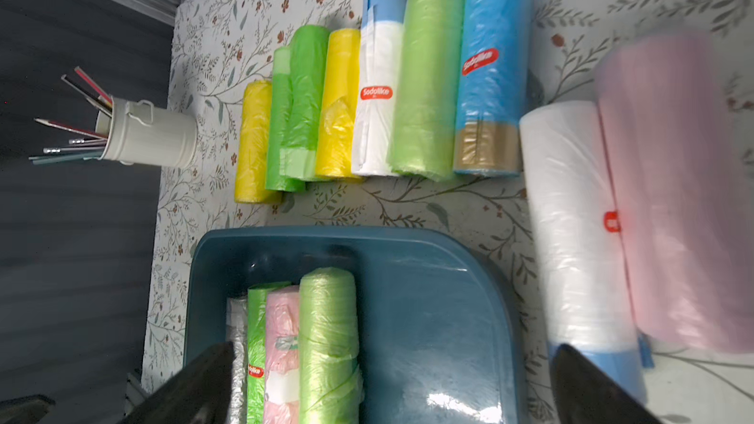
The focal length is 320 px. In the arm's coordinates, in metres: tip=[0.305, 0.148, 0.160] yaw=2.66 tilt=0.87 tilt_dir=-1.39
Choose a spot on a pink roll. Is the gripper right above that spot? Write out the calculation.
Pink roll: pixel (705, 296)
Spot straight below the gripper: (488, 318)
Gap right in the picture ≈ 0.081 m
Gap up in the picture ≈ 0.013 m
Picture right, in the arm's axes = (cos(yaw), sin(yaw)) = (cos(2.66), sin(2.66)) = (-0.886, 0.463)
Picture up, in the arm's axes = (-sin(yaw), cos(yaw)) = (-0.463, -0.886)
Move = gap right × picture right + gap up × picture up = 0.081 × (-0.886, 0.463) + 0.013 × (-0.463, -0.886) = (-0.078, 0.026) m
Target = tip + move = (0.305, 0.148) + (-0.078, 0.026) = (0.227, 0.174) m
Distance to move = √((-0.078)² + 0.026²) = 0.082 m
Lined up (within 0.02 m)? 0.082 ≥ 0.02, so no
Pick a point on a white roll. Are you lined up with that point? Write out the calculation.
White roll: pixel (568, 184)
Spot straight below the gripper: (488, 318)
Gap right in the picture ≈ 0.036 m
Gap up in the picture ≈ 0.061 m
Picture right, in the arm's axes = (cos(yaw), sin(yaw)) = (cos(2.66), sin(2.66)) = (-0.886, 0.463)
Picture up, in the arm's axes = (-sin(yaw), cos(yaw)) = (-0.463, -0.886)
Move = gap right × picture right + gap up × picture up = 0.036 × (-0.886, 0.463) + 0.061 × (-0.463, -0.886) = (-0.060, -0.037) m
Target = tip + move = (0.305, 0.148) + (-0.060, -0.037) = (0.245, 0.111) m
Distance to move = √((-0.060)² + (-0.037)²) = 0.070 m
Lined up (within 0.02 m)? 0.070 ≥ 0.02, so no
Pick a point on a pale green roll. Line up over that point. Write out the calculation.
Pale green roll: pixel (431, 44)
Spot straight below the gripper: (488, 318)
Gap right in the picture ≈ -0.040 m
Gap up in the picture ≈ 0.162 m
Picture right, in the arm's axes = (cos(yaw), sin(yaw)) = (cos(2.66), sin(2.66)) = (-0.886, 0.463)
Picture up, in the arm's axes = (-sin(yaw), cos(yaw)) = (-0.463, -0.886)
Move = gap right × picture right + gap up × picture up = -0.040 × (-0.886, 0.463) + 0.162 × (-0.463, -0.886) = (-0.040, -0.162) m
Target = tip + move = (0.305, 0.148) + (-0.040, -0.162) = (0.265, -0.014) m
Distance to move = √((-0.040)² + (-0.162)²) = 0.167 m
Lined up already (within 0.02 m)? 0.167 ≥ 0.02, so no
